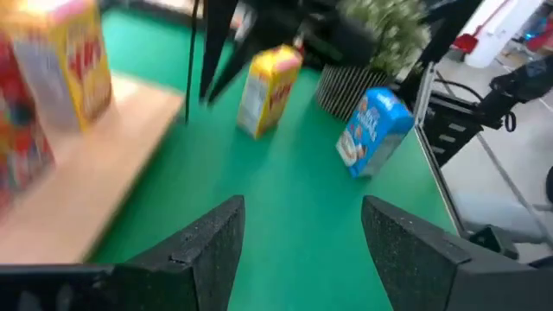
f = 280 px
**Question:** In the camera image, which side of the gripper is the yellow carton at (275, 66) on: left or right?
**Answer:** left

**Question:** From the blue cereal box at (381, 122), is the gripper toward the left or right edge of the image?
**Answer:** left

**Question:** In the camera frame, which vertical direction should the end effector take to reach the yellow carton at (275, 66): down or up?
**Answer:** up

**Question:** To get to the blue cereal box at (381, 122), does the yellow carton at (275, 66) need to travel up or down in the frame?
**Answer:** down

